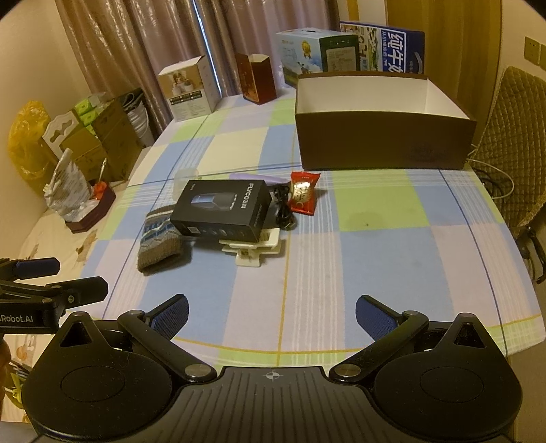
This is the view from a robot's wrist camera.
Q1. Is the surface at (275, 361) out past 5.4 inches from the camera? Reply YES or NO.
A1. YES

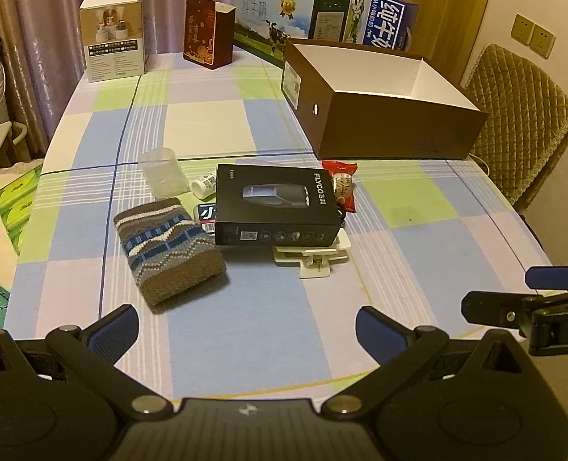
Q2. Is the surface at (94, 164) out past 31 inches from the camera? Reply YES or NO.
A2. NO

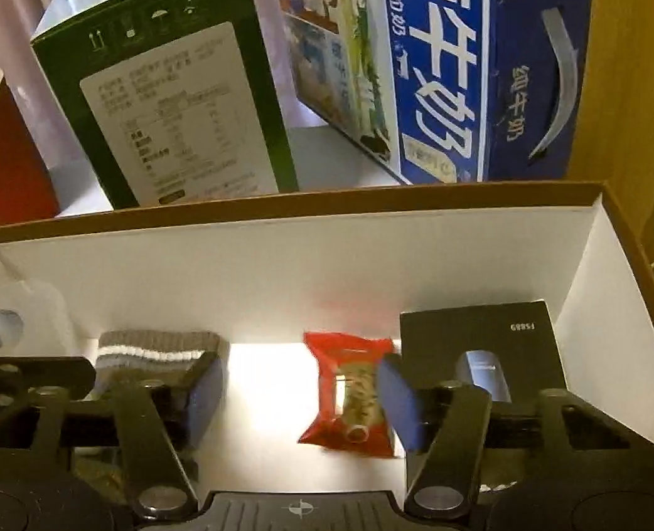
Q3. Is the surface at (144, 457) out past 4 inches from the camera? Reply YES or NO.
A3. NO

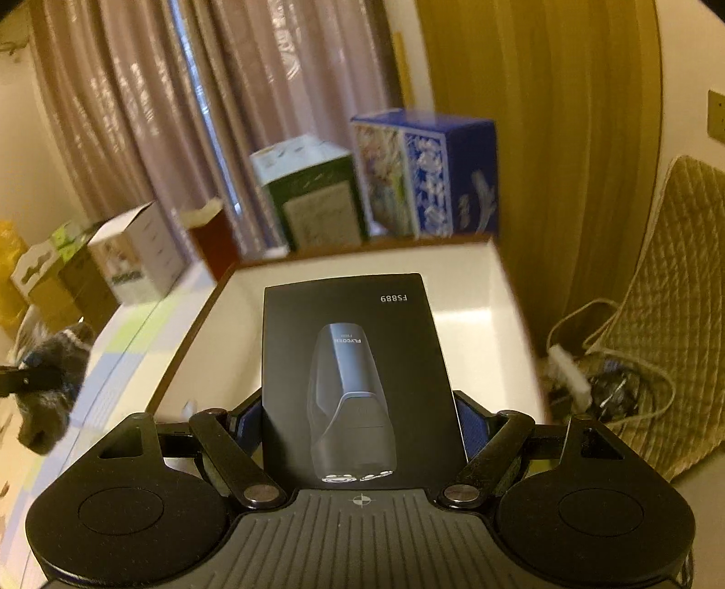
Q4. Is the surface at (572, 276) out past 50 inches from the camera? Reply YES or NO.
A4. NO

